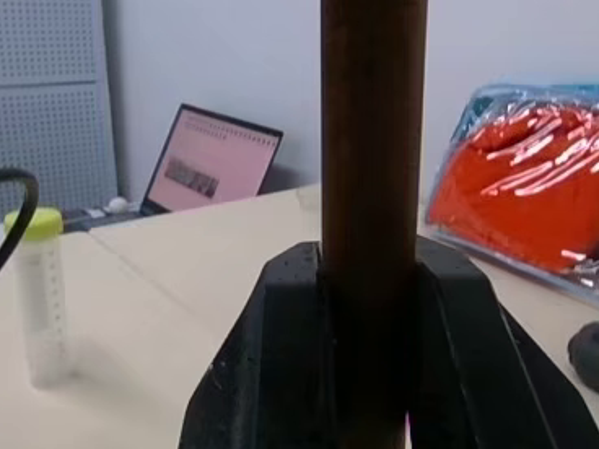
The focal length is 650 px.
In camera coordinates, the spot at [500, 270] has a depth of 63.9 cm.
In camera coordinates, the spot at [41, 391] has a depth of 41.7 cm.
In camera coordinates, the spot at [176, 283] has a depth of 58.6 cm.
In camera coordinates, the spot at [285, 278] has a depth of 8.1 cm.
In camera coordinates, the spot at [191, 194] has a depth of 115.3 cm.
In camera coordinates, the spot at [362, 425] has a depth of 8.6 cm.
